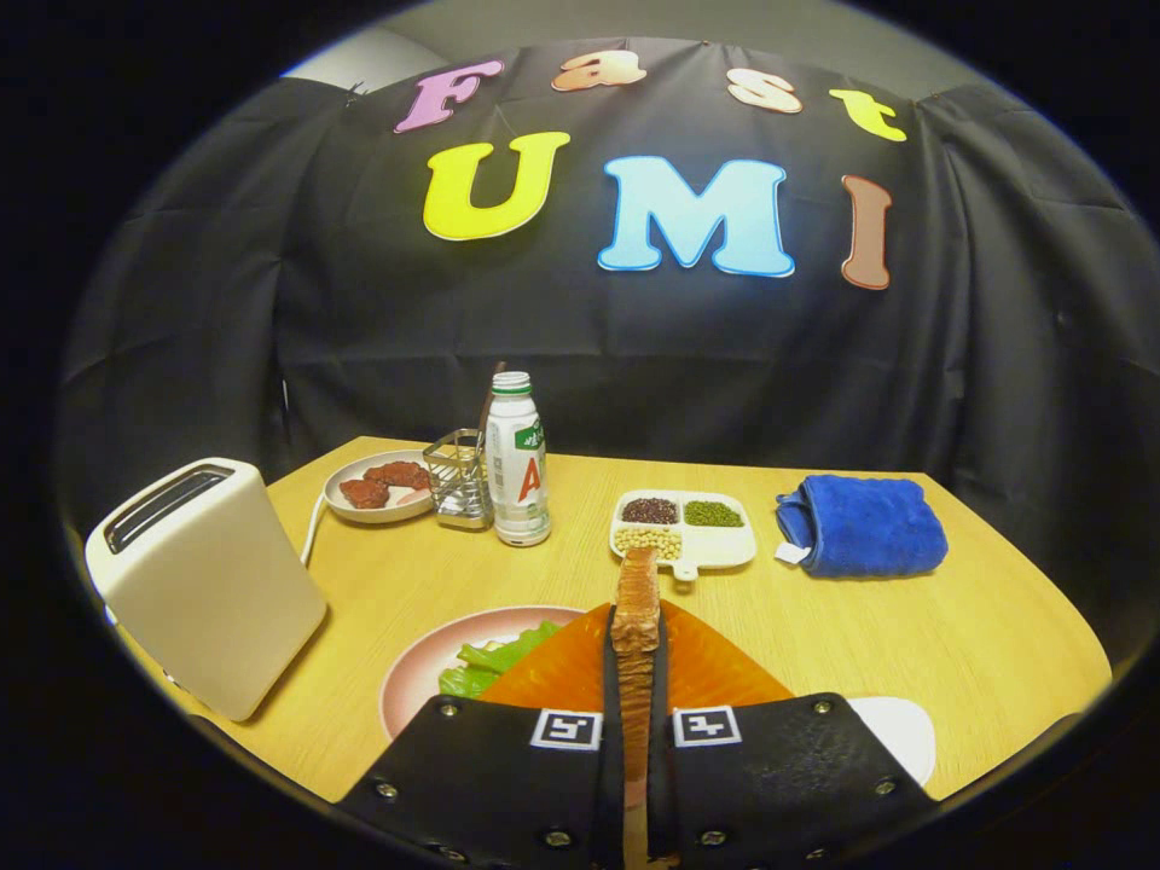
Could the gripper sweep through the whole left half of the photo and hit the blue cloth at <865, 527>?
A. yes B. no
B
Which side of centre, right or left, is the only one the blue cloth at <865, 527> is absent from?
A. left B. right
A
